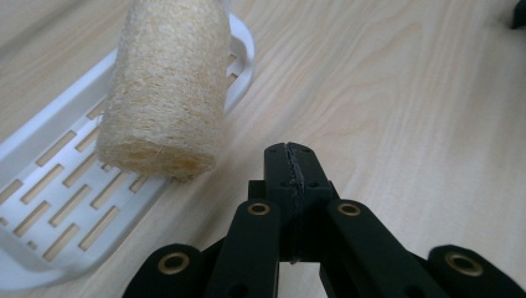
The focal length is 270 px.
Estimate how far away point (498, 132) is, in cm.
16.8
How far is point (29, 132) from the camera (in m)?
0.122
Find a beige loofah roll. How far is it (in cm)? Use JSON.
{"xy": [161, 132], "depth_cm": 9.8}
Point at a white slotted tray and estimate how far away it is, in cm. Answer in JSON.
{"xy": [76, 203], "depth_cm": 12.6}
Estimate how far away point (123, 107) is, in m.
0.099
